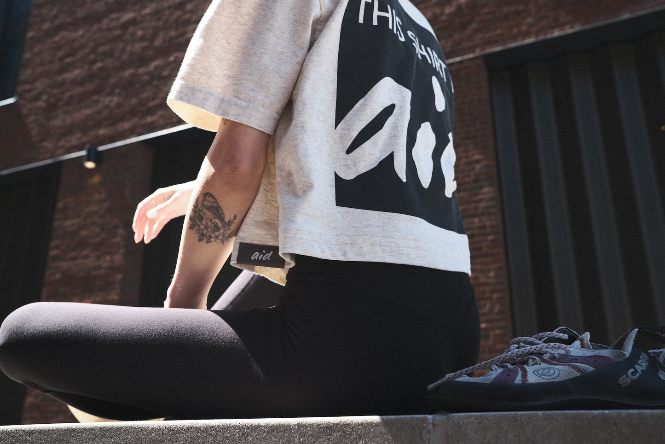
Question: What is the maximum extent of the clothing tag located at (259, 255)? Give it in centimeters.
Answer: Roughly 6 centimeters.

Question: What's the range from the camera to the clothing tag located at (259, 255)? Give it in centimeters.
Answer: The clothing tag located at (259, 255) sits about 95 centimeters away.

